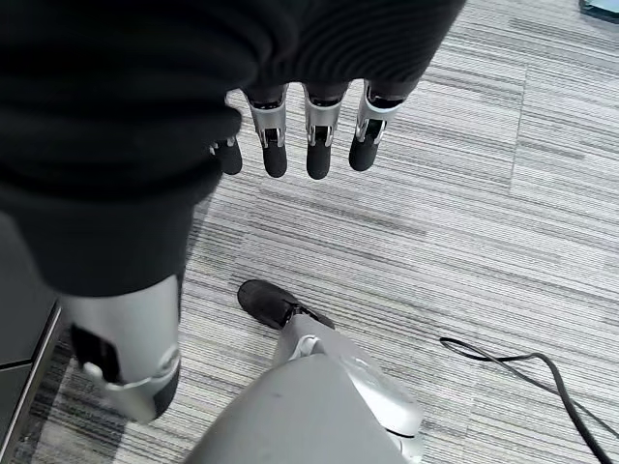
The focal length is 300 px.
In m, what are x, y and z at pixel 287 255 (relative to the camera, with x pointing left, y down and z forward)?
(0.013, 0.017, 0.591)

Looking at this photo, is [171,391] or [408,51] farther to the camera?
[171,391]

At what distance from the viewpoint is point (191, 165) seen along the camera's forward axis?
2.52 inches

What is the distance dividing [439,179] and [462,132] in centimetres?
11.0

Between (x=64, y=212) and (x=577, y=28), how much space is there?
38.85 inches

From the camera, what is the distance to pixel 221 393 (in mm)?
547

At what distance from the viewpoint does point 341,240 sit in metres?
0.59

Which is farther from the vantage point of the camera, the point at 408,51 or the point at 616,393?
the point at 616,393

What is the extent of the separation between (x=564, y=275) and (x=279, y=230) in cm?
52.8

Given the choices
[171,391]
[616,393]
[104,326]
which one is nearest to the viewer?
[104,326]

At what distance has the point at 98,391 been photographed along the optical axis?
0.56 meters

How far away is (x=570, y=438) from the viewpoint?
51.1 cm

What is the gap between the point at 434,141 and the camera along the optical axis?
0.62 meters

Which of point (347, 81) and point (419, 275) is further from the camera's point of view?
point (419, 275)

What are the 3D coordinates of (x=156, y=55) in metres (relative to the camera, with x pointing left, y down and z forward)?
(0.022, -0.030, 0.049)

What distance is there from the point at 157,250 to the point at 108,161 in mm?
21

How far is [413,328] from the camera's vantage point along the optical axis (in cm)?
55.7

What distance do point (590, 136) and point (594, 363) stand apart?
1.414ft

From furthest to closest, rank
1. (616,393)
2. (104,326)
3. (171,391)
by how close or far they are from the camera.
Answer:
(616,393) > (171,391) > (104,326)

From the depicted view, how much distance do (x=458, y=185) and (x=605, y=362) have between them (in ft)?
1.30

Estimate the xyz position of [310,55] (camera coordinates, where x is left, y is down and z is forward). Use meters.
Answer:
(-0.004, -0.045, 0.073)

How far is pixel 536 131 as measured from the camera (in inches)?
24.01

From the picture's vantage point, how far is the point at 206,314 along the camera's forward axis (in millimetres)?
578
